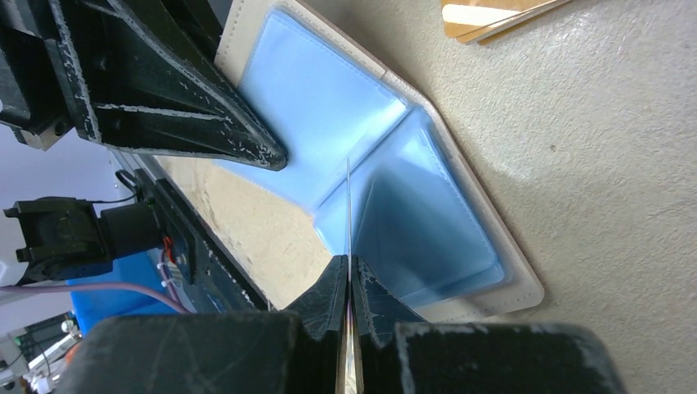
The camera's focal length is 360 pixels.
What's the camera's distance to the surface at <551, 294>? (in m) The distance from the camera to the surface at <551, 294> is 0.120 meters.
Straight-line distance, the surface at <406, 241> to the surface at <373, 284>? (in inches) The straight-line distance between the surface at <406, 241> and the surface at <373, 284> is 2.0 inches.
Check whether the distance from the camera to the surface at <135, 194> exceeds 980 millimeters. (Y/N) N
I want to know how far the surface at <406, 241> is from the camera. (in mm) From where the picture was taken, the surface at <406, 241> is about 152 millimeters away.
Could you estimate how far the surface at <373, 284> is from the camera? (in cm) The camera sees the surface at <373, 284> at a depth of 10.4 centimeters.
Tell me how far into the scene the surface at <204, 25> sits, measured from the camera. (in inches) Seen from the camera, the surface at <204, 25> lies at a depth of 5.7 inches.
